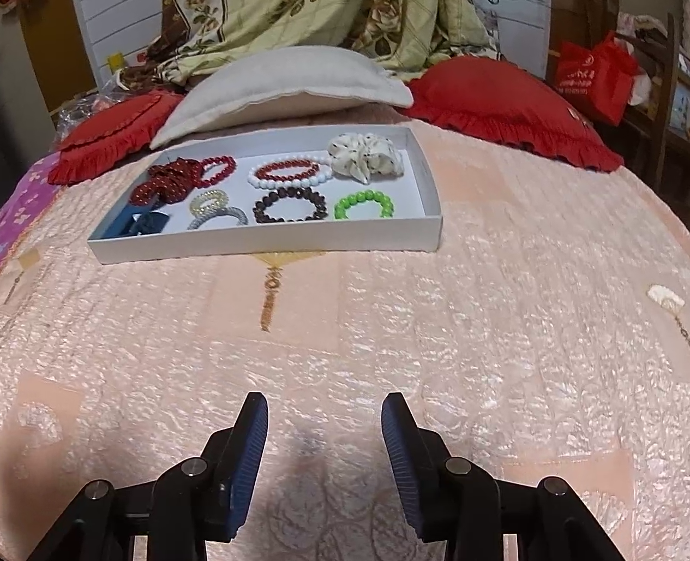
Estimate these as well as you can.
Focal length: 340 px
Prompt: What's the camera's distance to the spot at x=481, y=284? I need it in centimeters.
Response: 24.0 cm

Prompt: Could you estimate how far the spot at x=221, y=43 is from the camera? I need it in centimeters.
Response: 77.8 cm

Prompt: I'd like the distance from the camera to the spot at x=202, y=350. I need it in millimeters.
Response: 207 mm

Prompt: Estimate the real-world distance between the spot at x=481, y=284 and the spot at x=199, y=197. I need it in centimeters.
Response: 29.0 cm

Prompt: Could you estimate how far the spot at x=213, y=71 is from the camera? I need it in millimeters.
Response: 748 mm

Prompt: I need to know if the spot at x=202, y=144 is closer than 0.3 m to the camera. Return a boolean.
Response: False

